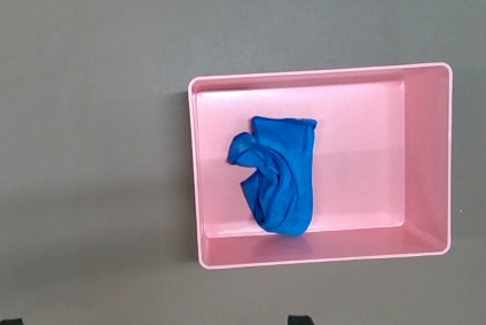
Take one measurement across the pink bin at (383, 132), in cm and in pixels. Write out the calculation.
Physical span ~ 33.4 cm
Edge pixels: (194, 173), (449, 158)
Span in pixels = sqrt((449 - 194)**2 + (173 - 158)**2) = 255 px
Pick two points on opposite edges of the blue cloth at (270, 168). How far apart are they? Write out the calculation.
Physical span ~ 16.1 cm
Edge pixels: (268, 231), (272, 119)
Span in pixels = sqrt((272 - 268)**2 + (231 - 119)**2) = 112 px
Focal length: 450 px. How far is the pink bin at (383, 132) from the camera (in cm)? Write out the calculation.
Depth = focal length * physical span / span in pixels = 450 * 33.4 / 255 = 58.9 cm
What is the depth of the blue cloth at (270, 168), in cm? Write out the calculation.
Depth = focal length * physical span / span in pixels = 450 * 16.1 / 112 = 64.7 cm
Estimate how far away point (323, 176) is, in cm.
64.8
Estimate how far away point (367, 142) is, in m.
0.640
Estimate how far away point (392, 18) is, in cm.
61.8
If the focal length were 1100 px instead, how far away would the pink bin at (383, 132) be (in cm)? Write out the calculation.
Depth = focal length * physical span / span in pixels = 1100 * 33.4 / 255 = 144.1 cm
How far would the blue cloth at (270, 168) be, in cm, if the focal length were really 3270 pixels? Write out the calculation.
Depth = focal length * physical span / span in pixels = 3270 * 16.1 / 112 = 470.1 cm
